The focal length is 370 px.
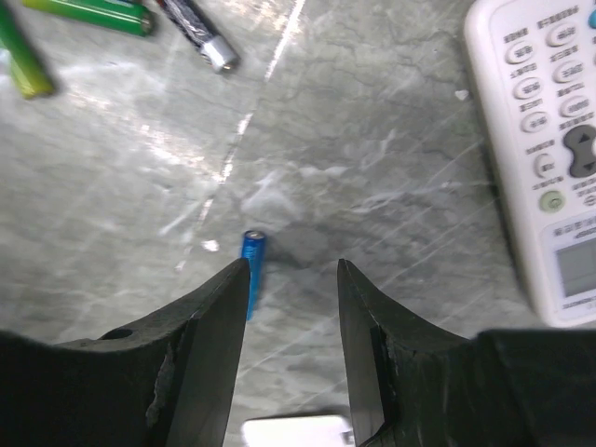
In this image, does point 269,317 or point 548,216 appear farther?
point 269,317

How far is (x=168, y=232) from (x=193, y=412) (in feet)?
0.332

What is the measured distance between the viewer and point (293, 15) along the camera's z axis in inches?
5.19

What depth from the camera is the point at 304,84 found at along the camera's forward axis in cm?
14.0

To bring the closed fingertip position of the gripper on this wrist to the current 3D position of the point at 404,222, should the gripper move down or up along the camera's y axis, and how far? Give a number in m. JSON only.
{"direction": "up", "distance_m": 0.018}

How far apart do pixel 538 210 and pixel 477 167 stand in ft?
0.095

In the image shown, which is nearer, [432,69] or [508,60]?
[508,60]

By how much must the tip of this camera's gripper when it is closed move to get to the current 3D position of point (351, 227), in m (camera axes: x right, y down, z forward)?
(0.026, -0.016, 0.011)

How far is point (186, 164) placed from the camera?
0.154 metres

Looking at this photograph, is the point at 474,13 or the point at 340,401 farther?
the point at 340,401

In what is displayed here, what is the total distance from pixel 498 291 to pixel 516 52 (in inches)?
4.12

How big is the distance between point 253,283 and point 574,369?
0.146 metres

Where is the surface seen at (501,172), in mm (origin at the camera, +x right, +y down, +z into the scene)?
(72, -18, 132)

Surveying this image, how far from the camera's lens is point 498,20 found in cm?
11.1

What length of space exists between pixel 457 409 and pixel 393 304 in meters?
0.057

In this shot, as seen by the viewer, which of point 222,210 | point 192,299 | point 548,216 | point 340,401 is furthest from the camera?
point 340,401

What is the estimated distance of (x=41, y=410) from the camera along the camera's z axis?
0.040m

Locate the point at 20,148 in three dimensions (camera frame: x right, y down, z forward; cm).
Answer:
(-12.1, -3.1, 15.4)

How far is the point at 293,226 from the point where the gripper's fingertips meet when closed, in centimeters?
2.0

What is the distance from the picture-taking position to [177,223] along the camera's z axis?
16.4 cm

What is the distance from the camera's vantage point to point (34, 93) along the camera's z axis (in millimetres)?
137

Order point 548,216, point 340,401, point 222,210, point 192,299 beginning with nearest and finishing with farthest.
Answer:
point 192,299, point 548,216, point 222,210, point 340,401

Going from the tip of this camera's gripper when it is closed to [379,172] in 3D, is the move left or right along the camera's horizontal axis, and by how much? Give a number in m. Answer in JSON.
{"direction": "right", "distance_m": 0.036}

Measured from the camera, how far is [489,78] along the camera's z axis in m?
0.118

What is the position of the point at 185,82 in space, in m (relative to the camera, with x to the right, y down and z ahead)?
(-0.046, -0.054, 0.142)

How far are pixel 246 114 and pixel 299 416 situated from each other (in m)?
0.162

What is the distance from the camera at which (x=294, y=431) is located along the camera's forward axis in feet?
0.660
